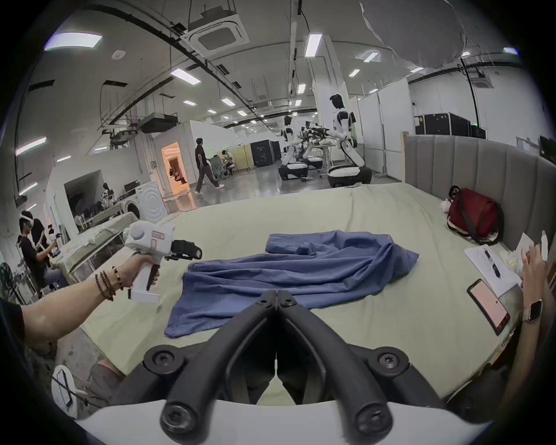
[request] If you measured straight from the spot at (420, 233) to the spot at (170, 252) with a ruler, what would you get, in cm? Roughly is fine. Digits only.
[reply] 75
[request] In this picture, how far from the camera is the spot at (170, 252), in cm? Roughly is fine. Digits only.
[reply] 33
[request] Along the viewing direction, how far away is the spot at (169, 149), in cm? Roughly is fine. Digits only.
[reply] 619
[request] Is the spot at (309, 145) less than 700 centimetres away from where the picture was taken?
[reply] yes
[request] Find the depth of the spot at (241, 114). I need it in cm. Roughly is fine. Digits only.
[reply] 708
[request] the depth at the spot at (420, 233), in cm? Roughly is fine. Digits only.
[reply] 42
